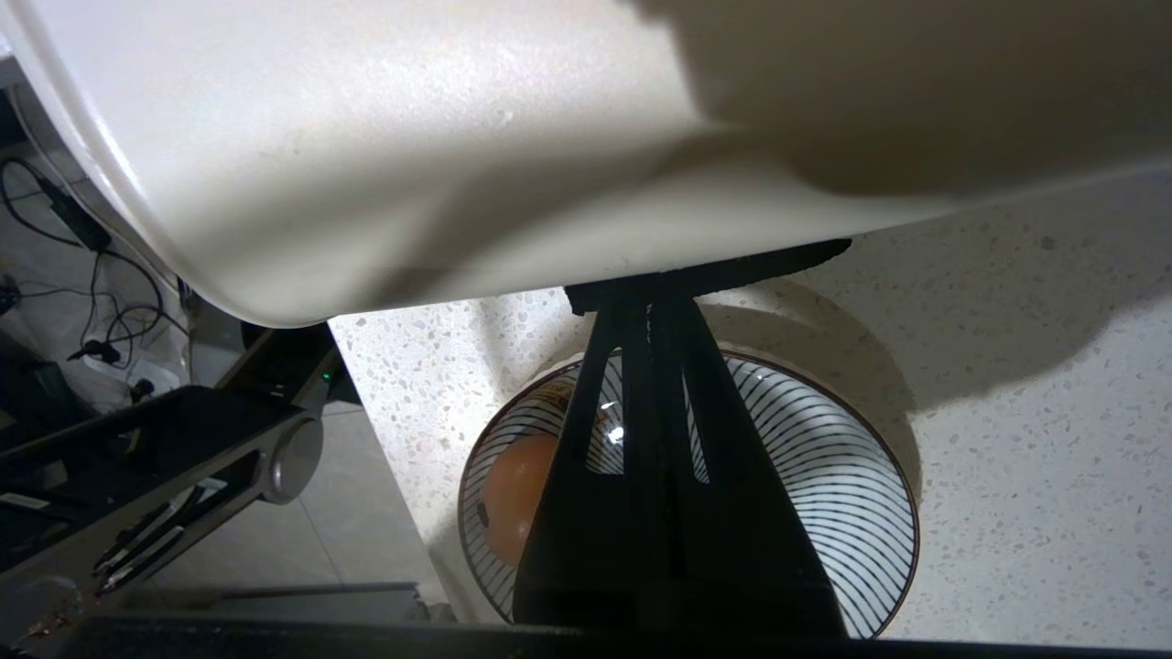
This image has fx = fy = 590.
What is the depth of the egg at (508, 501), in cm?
23.9
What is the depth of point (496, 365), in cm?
25.2
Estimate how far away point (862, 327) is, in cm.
21.8
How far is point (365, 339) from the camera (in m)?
0.26
